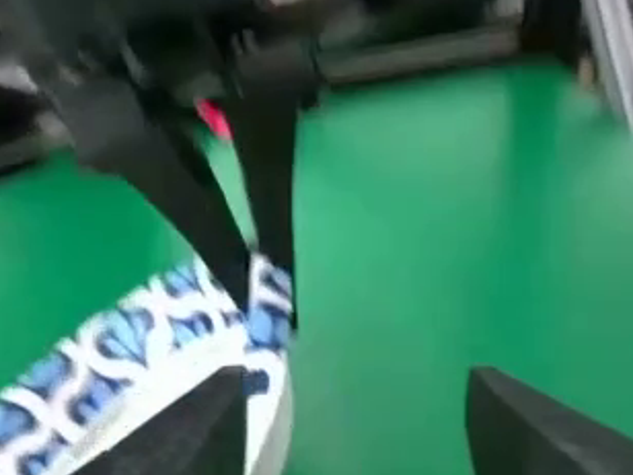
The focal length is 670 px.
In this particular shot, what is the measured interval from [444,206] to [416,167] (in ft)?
0.148

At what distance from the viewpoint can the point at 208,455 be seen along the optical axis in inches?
2.98

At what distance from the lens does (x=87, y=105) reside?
178mm

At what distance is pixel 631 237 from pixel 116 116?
30.0 centimetres

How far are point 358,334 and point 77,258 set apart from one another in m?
0.170

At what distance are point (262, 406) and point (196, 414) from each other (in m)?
0.080

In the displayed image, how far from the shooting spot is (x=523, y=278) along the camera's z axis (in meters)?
0.350

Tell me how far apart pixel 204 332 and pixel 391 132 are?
0.274m

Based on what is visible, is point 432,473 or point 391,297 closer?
point 432,473

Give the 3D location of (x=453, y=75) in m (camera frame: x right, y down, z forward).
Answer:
(0.106, -0.126, 0.531)

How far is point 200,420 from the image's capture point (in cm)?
8.2

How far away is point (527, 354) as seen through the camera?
0.309 m

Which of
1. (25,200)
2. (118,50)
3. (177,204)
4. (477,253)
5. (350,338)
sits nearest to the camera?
(118,50)

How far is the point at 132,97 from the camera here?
0.586ft

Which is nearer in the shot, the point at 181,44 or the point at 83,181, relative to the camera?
the point at 181,44

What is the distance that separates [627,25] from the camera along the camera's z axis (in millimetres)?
466

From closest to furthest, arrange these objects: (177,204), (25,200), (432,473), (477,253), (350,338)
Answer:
(177,204), (432,473), (350,338), (477,253), (25,200)

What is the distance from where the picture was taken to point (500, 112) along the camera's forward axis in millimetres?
485

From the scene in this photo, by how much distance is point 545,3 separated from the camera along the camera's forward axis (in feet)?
1.669

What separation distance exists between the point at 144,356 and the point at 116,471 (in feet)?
0.561

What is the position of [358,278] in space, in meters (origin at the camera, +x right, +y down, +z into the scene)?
(0.022, 0.022, 0.354)

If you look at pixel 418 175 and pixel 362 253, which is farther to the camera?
pixel 418 175

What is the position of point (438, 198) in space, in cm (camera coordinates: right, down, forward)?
(7.3, -2.3, 40.7)
